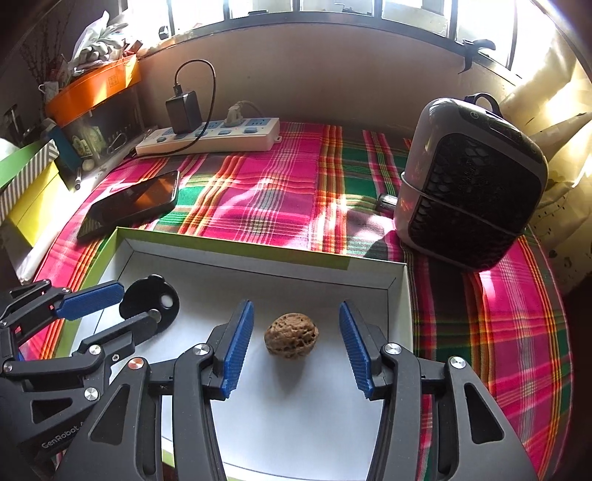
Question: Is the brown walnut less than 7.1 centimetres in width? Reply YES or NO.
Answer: YES

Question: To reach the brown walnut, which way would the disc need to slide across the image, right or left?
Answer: Right

